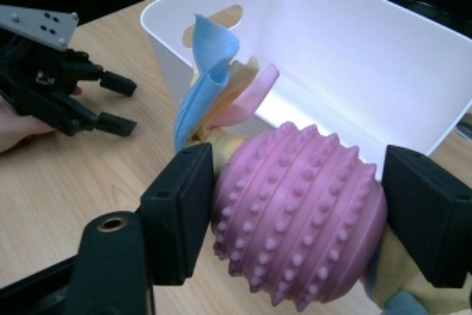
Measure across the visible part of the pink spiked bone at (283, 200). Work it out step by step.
Actual size ≈ 6.8 cm
Edges: (200, 118), (359, 275)
Size in pixels = √((359 - 200)² + (275 - 118)²) = 223 px
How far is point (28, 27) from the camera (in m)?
0.26
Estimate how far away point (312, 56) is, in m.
0.38
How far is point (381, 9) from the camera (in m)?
0.28
